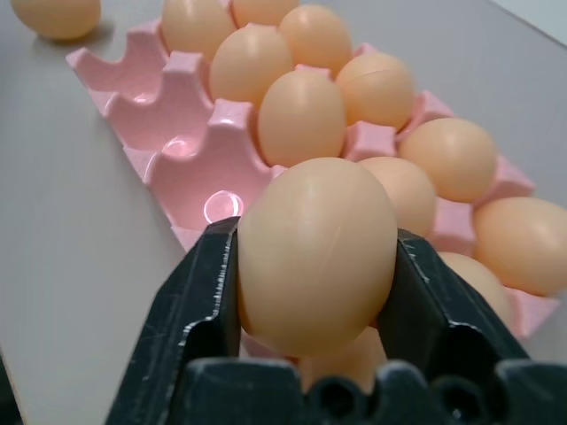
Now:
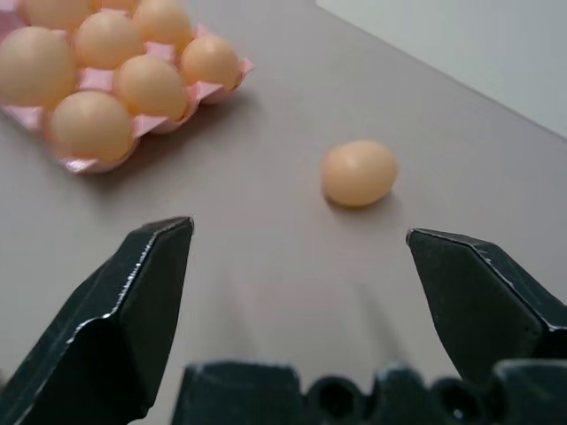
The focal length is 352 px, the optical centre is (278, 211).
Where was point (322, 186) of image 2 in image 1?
out of view
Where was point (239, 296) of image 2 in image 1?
out of view
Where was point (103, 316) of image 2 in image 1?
on the gripper
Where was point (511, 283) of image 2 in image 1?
on the gripper
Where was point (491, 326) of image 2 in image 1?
on the gripper
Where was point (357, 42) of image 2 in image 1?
out of view
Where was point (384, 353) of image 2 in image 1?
out of view
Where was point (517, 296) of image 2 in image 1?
on the gripper
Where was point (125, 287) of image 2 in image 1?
on the gripper
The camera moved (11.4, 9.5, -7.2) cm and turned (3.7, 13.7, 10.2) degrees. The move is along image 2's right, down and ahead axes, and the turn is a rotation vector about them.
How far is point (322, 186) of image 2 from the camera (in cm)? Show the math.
Same point in image 1: out of view, so can't triangulate
Estimated depth ≈ 21.5 cm
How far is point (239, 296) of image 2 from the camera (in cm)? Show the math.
Same point in image 1: out of view, so can't triangulate
Estimated depth ≈ 16.1 cm
